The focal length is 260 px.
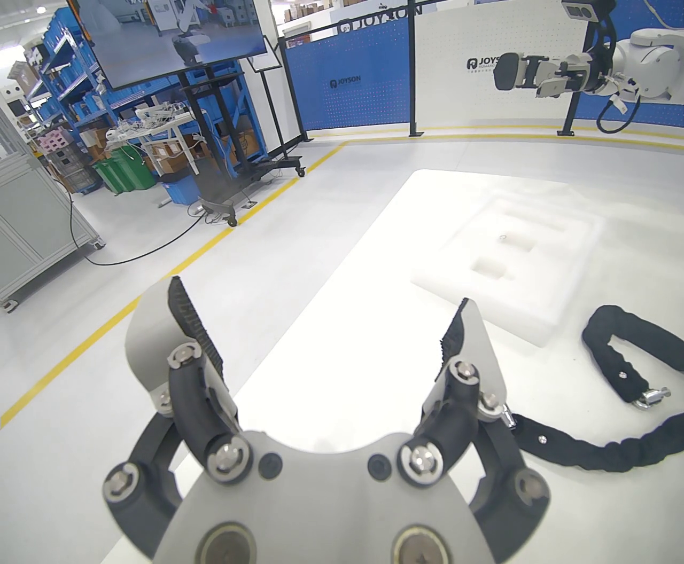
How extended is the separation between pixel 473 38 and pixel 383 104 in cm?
102.9

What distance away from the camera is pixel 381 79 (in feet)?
9.010

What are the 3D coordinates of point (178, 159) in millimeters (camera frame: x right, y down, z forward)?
(-1591, -1361, 2672)

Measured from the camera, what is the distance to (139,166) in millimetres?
3408

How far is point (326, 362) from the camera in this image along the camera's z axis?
0.340m

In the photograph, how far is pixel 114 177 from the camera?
3.572 m

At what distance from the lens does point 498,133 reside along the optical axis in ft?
8.327

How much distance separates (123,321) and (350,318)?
157.3cm

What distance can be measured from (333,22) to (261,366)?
406.3cm

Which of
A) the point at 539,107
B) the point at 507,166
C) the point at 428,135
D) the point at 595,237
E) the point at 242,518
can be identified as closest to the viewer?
the point at 242,518

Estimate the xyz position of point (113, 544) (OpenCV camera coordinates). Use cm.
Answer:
(-61.9, 74.6, 64.3)

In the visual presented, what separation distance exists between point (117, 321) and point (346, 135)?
11.497ft

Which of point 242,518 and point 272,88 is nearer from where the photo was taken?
point 242,518

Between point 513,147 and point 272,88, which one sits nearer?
point 513,147

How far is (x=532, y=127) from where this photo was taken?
2389mm

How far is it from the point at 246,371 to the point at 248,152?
2.807 metres

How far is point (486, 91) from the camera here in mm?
2367

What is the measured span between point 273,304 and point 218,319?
11.42 inches

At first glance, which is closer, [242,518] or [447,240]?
[242,518]

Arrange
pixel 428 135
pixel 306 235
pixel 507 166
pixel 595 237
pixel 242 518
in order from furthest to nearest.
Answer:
1. pixel 428 135
2. pixel 507 166
3. pixel 306 235
4. pixel 595 237
5. pixel 242 518

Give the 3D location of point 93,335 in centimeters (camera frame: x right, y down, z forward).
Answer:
(-130.4, 27.2, 136.4)

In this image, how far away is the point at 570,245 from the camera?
384 mm

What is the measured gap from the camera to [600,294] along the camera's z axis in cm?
35.2
